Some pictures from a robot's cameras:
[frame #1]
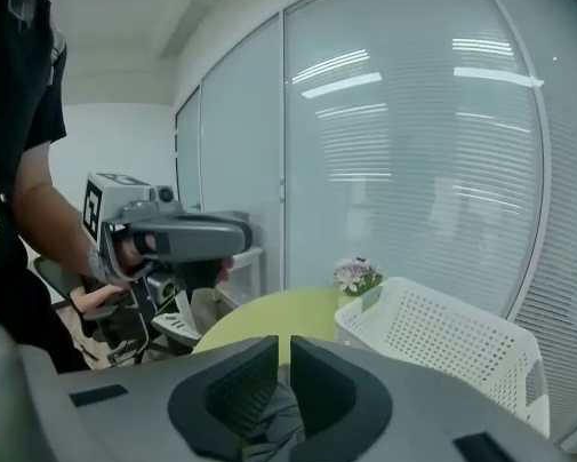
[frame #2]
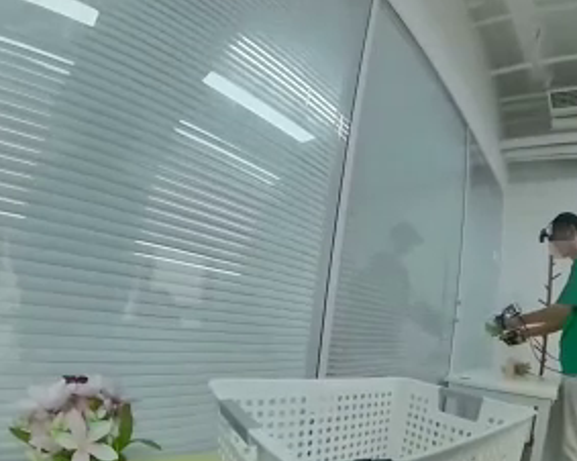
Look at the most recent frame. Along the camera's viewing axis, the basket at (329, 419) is 40.1 cm out.
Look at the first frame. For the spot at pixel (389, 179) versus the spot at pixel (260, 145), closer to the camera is the spot at pixel (389, 179).
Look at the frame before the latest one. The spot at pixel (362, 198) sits 69.0 cm from the camera.
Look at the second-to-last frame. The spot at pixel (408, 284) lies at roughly 35.8 cm from the camera.
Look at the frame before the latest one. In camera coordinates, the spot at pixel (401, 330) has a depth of 35.6 cm.
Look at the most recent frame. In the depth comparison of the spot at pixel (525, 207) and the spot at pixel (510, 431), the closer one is the spot at pixel (510, 431).
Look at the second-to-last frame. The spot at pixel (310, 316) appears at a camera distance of 55.1 cm.
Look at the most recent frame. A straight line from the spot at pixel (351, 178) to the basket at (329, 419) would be 74.7 cm long.
